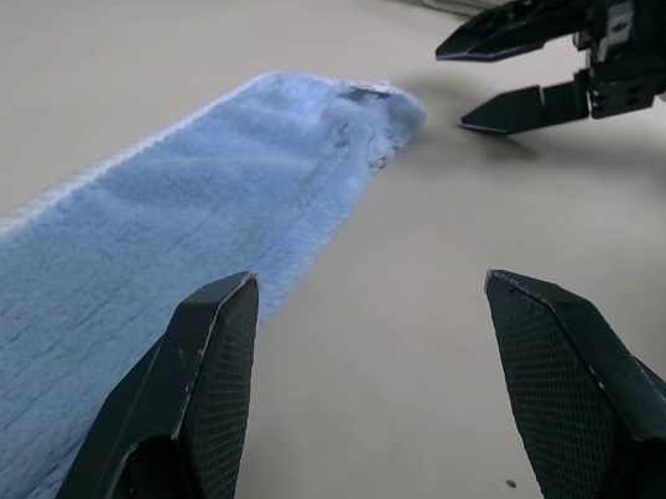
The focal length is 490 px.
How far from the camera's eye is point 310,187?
0.227 meters

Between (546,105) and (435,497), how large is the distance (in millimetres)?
223

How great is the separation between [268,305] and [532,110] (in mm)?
196

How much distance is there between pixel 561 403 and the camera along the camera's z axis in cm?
7.2

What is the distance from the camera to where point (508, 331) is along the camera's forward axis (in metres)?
0.096

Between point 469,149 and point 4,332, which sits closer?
point 4,332

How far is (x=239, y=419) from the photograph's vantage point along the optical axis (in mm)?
82

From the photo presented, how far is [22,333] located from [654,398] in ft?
0.527

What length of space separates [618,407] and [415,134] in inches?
9.59

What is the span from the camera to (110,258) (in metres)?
0.177

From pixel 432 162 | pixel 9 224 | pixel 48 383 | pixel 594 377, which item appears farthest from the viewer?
pixel 432 162

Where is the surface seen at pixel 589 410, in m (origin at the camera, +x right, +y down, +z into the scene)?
(0.034, 0.021, 0.065)

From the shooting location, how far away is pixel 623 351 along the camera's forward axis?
0.224 feet

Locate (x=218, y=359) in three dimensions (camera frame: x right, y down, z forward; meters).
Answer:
(-0.017, 0.017, 0.073)

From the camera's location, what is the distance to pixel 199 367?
6.6 cm

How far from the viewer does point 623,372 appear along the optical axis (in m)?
0.065

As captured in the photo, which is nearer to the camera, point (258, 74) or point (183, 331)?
point (183, 331)

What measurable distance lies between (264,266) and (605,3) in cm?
19.0

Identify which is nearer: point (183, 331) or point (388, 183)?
point (183, 331)

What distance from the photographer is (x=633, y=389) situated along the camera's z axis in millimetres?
63

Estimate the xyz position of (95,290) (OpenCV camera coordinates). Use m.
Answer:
(-0.080, 0.014, 0.165)

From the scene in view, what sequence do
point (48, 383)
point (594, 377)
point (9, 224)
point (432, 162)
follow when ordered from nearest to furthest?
point (594, 377) → point (48, 383) → point (9, 224) → point (432, 162)

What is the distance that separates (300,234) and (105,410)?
0.467 ft
